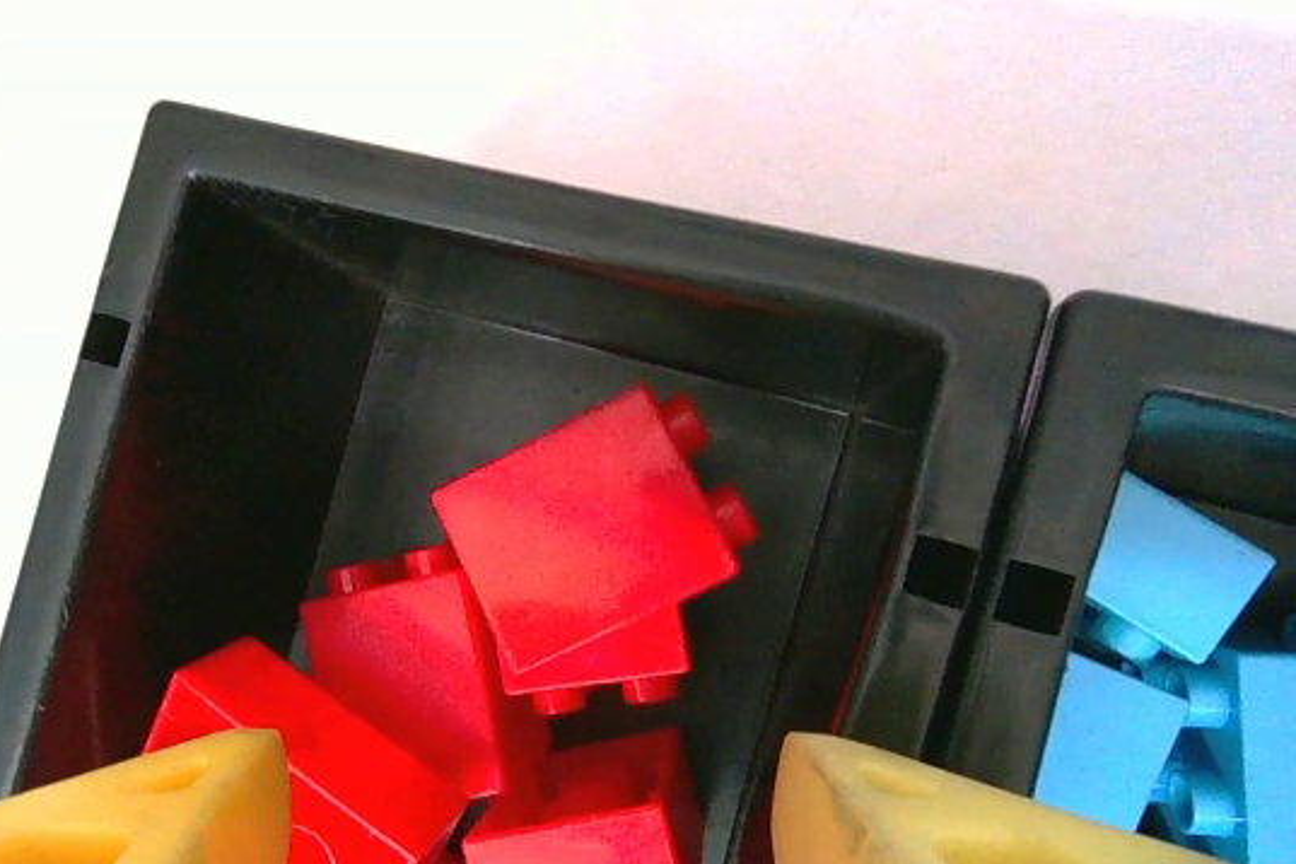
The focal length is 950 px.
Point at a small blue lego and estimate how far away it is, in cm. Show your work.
Pixel: (1176, 578)
Opposite edges: (1122, 656), (1201, 515)
Size in pixels = sqrt((1201 - 1122)^2 + (656 - 515)^2) = 162 px
Actual size ≈ 2.4 cm
Depth = focal length * actual size / size in pixels = 950 * 2.4 / 162 = 14.1 cm
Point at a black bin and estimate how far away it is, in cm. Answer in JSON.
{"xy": [334, 324], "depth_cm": 18.5}
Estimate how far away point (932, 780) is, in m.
0.080
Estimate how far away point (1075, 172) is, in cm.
17.7
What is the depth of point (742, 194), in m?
0.190
